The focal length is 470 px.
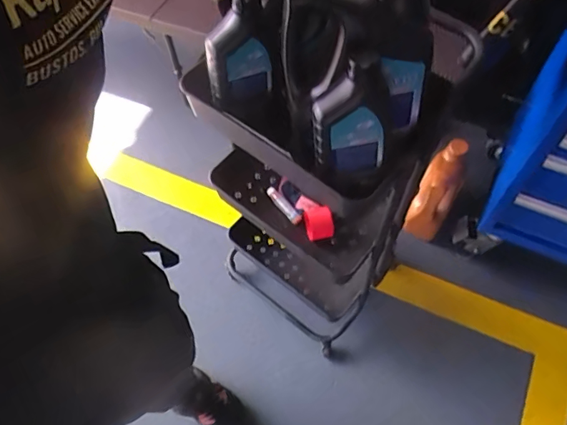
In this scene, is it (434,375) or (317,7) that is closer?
(317,7)

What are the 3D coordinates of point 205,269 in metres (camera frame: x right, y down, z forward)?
(-0.234, 0.171, 1.392)

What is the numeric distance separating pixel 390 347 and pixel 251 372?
39.8cm

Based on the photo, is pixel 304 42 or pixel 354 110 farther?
pixel 304 42

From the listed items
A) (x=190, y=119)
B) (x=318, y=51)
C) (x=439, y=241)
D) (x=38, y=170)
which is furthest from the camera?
(x=190, y=119)

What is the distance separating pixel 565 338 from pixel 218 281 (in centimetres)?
95.7

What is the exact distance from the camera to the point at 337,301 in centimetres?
122.3

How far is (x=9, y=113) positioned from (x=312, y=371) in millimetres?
1035

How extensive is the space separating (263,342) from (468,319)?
22.95 inches

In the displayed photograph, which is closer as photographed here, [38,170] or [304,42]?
[38,170]

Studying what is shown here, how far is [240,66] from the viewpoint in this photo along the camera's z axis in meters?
0.71

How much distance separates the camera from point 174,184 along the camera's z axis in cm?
160.4

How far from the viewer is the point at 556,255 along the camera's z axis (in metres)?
1.17

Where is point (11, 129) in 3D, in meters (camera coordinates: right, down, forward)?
(-0.281, -0.086, 0.480)

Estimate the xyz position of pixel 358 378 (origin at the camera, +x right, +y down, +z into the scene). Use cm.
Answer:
(20.3, 44.8, 126.3)

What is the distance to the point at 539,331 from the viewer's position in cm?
126.0

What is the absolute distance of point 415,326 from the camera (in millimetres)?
1341

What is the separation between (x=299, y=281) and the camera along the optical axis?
4.239 ft

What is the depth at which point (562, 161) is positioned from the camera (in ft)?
3.05

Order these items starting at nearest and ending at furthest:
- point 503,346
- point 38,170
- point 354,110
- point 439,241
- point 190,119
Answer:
1. point 38,170
2. point 354,110
3. point 503,346
4. point 439,241
5. point 190,119

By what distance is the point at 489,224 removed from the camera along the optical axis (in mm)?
1266

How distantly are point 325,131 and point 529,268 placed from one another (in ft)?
2.92

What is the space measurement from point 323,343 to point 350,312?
0.12 m
